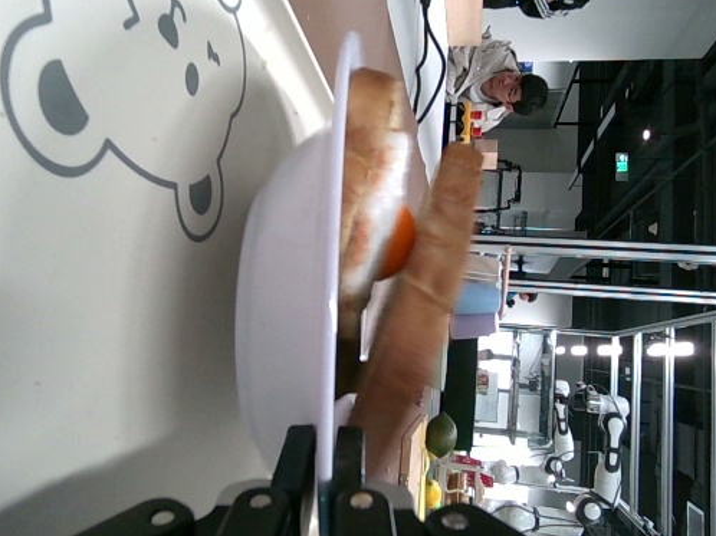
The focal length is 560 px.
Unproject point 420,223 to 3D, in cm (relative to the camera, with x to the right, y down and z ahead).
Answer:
(2.1, -1.5, 18.6)

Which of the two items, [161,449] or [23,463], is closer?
[23,463]

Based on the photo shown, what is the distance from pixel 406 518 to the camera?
4.73 inches

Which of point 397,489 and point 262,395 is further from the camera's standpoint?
point 262,395

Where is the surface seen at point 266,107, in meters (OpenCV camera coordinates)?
(-0.042, -0.073, 0.254)

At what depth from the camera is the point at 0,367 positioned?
0.385ft

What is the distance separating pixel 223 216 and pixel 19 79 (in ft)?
0.34

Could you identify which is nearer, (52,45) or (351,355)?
(52,45)

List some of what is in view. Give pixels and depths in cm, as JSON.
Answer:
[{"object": "plate", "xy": [282, 318], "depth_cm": 14.7}]

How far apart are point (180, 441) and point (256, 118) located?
13.6cm

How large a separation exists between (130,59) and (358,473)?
127mm

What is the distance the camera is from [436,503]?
4.100 ft

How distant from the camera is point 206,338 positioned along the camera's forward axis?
0.21 m

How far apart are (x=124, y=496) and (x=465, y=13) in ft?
5.09

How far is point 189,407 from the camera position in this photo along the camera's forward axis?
197 millimetres

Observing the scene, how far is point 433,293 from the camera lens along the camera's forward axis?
0.569ft

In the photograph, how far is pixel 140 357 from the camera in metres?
0.17

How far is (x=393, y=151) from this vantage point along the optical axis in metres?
0.17
